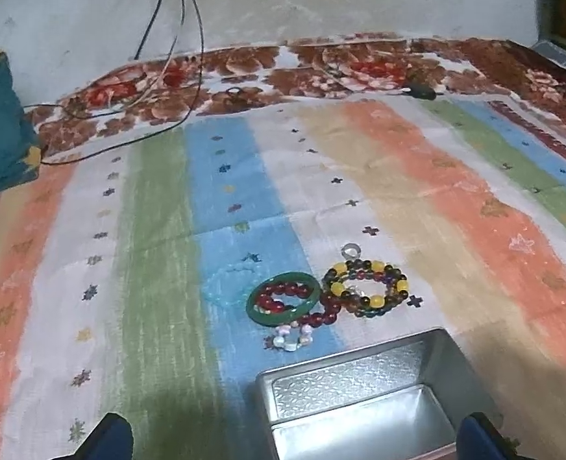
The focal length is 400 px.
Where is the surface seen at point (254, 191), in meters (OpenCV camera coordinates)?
(-0.039, -0.054, 0.557)

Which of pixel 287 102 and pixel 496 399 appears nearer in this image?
pixel 496 399

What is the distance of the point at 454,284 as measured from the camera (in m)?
0.39

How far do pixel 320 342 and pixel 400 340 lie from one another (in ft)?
0.32

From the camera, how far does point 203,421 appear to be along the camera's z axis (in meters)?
0.28

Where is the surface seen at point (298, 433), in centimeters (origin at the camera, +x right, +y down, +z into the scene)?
(1.1, 15.0, 26.7)

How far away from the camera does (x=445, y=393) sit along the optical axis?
0.26m

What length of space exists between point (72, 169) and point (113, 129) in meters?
0.17

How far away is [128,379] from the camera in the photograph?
314 millimetres

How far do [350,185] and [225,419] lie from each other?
369mm

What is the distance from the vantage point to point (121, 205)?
21.97 inches

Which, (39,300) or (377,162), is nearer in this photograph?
(39,300)

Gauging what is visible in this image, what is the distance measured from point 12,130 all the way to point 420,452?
997 millimetres

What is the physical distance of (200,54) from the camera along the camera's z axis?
3.329 ft

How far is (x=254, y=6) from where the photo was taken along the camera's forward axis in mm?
985

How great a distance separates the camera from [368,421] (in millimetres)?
271

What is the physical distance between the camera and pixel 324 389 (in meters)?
0.27

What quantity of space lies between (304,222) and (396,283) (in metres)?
0.14

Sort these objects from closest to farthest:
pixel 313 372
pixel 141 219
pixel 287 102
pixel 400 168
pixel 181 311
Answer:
pixel 313 372
pixel 181 311
pixel 141 219
pixel 400 168
pixel 287 102

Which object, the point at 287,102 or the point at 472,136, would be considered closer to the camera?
the point at 472,136

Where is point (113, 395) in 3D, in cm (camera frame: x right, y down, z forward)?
(-14.9, 13.6, 30.0)

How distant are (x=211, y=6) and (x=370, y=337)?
3.228ft

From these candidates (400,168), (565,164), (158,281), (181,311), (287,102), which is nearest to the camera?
(181,311)
